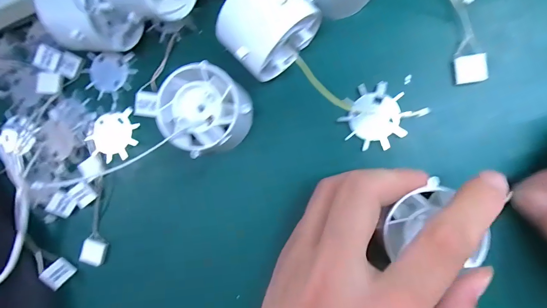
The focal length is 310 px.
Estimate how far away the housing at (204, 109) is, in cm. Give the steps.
Endpoints: (156, 112), (253, 112)
Real span ≈ 6.1 cm
Span in pixels = 253 - 156 = 97 px
Distance from the camera = focal length · real span / span in pixels = 310 · 6.1 / 97 = 19.5 cm
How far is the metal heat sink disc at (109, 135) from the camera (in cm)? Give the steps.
Endpoints: (108, 112), (108, 163)
Real span ≈ 3.6 cm
Span in pixels = 163 - 112 = 51 px
Distance from the camera = focal length · real span / span in pixels = 310 · 3.6 / 51 = 21.9 cm
